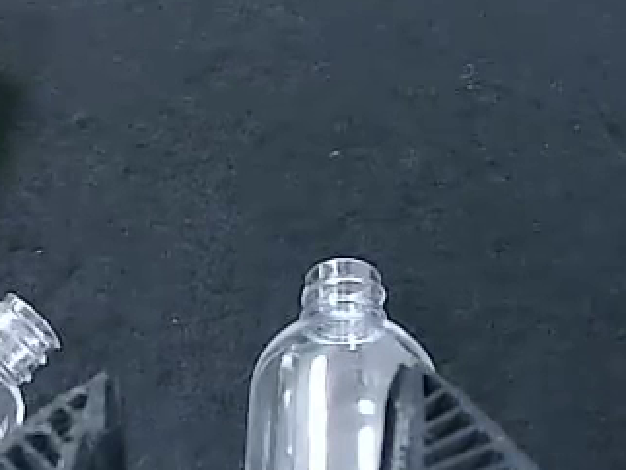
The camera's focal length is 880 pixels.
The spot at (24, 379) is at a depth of 204 millimetres.
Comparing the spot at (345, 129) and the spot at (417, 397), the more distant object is the spot at (345, 129).
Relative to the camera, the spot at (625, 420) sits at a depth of 213 millimetres.
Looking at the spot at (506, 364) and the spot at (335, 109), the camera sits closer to the spot at (506, 364).
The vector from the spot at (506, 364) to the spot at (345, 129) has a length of 88 millimetres.
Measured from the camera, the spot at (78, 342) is 229 millimetres away.
